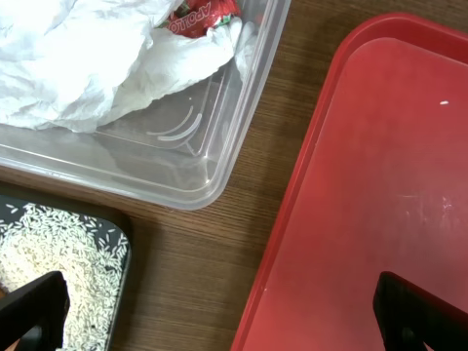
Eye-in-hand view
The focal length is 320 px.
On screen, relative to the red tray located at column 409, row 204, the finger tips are lower.
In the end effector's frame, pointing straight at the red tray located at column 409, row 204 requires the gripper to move down.
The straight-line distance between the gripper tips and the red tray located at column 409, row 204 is 24 cm.
